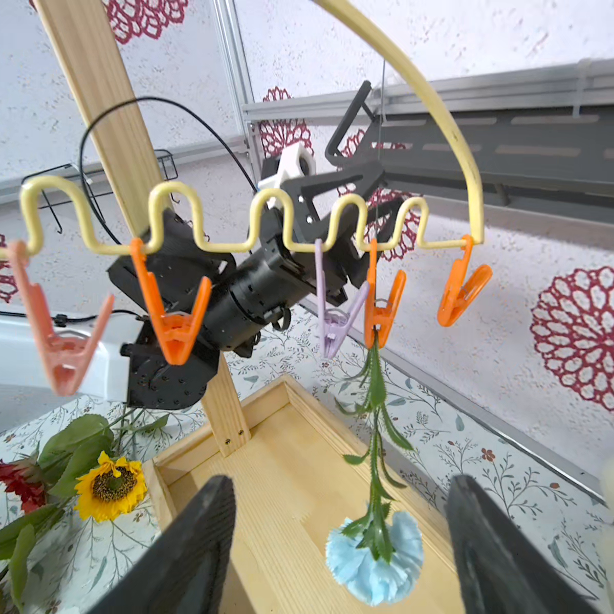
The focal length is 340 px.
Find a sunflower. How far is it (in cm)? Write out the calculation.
Position in the image: (110, 489)
Edges: (90, 471), (132, 510)
Size in pixels = sqrt((132 - 90)^2 + (510 - 471)^2) = 57 px
Physical size: about 7.5 cm
Depth = focal length * physical size / size in pixels = 340 * 7.5 / 57 = 44.7 cm
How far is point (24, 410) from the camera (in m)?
0.70
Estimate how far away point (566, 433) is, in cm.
47.1
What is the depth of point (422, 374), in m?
0.65
